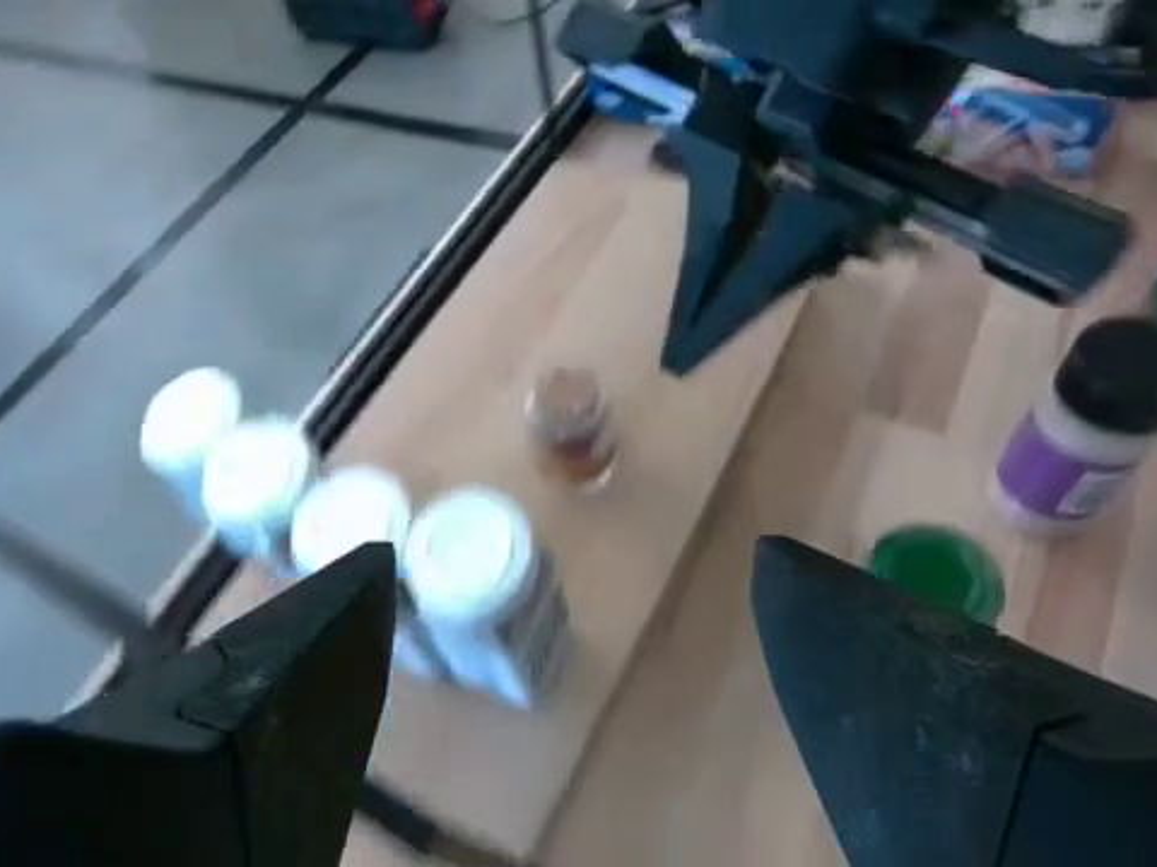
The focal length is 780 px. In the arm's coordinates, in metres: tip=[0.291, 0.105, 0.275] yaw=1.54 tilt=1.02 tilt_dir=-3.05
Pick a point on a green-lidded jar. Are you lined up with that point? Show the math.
Green-lidded jar: pixel (931, 562)
Spot straight below the gripper: below the image
Gap right in the image ≈ 0.113 m
Gap up in the image ≈ 0.083 m
Image right, in the arm's axes = (cos(yaw), sin(yaw)) = (cos(1.54), sin(1.54)) = (0.031, 1.000)
Image up, in the arm's axes = (-sin(yaw), cos(yaw)) = (-1.000, 0.031)
Move = gap right × image right + gap up × image up = 0.113 × (0.031, 1.000) + 0.083 × (-1.000, 0.031) = (-0.079, 0.116) m
Target = tip + move = (0.291, 0.105) + (-0.079, 0.116) = (0.212, 0.221) m
Distance to move = √((-0.079)² + 0.116²) = 0.140 m
Lined up (within 0.02 m)? 0.140 ≥ 0.02, so no
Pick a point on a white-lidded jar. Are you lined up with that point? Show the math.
White-lidded jar: pixel (480, 581)
Spot straight below the gripper: below the image
Gap right in the image ≈ -0.041 m
Gap up in the image ≈ 0.068 m
Image right, in the arm's axes = (cos(yaw), sin(yaw)) = (cos(1.54), sin(1.54)) = (0.031, 1.000)
Image up, in the arm's axes = (-sin(yaw), cos(yaw)) = (-1.000, 0.031)
Move = gap right × image right + gap up × image up = -0.041 × (0.031, 1.000) + 0.068 × (-1.000, 0.031) = (-0.069, -0.039) m
Target = tip + move = (0.291, 0.105) + (-0.069, -0.039) = (0.222, 0.066) m
Distance to move = √((-0.069)² + (-0.039)²) = 0.079 m
Lined up (within 0.02 m)? 0.079 ≥ 0.02, so no
